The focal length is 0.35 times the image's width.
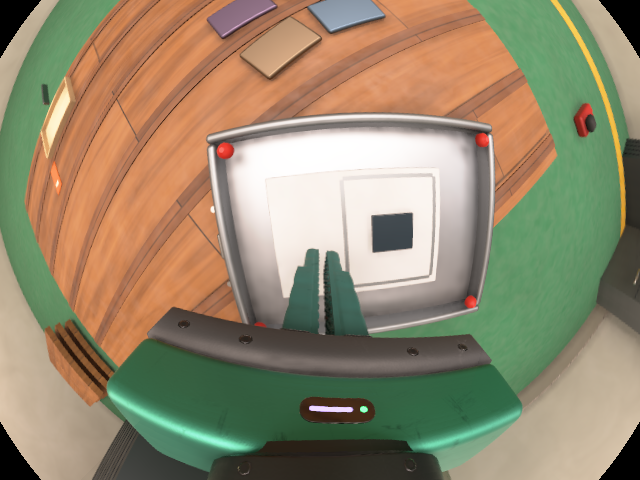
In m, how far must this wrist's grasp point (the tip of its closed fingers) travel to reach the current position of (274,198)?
0.102

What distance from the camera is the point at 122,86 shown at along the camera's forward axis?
0.217 metres

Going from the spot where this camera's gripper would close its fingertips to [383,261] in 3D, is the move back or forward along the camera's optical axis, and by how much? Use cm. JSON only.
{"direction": "forward", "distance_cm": 7.2}

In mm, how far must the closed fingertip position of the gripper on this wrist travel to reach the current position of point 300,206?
83

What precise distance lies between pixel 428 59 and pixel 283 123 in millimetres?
250

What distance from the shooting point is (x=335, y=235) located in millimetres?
270

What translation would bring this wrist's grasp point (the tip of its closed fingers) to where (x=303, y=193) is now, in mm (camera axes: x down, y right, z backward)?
(-75, -20, -48)

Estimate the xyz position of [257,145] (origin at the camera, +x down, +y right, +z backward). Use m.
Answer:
(-0.113, -0.075, -0.242)

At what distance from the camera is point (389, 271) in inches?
11.18

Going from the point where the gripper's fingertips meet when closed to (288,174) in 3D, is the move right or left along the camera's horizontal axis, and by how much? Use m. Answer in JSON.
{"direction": "left", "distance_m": 0.038}

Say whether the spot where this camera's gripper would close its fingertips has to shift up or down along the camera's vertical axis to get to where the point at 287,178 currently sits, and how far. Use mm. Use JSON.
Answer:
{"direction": "up", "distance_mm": 92}

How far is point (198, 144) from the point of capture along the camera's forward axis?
0.263m

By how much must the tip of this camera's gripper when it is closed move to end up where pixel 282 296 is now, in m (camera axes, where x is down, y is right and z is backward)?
(0.058, -0.053, -0.091)

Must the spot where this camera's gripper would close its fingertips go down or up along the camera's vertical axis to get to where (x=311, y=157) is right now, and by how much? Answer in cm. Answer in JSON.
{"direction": "up", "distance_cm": 11.7}

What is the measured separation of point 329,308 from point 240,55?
33.1 centimetres

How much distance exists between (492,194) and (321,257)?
24.5 centimetres

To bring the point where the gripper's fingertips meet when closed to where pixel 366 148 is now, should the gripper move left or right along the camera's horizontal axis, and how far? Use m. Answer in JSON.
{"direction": "right", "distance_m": 0.054}

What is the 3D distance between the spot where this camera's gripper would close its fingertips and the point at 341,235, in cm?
7.2

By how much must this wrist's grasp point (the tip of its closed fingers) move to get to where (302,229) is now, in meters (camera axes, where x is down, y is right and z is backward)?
(-0.033, -0.022, -0.060)

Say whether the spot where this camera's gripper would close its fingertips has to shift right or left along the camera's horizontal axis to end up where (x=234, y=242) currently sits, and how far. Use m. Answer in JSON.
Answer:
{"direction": "left", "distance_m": 0.107}
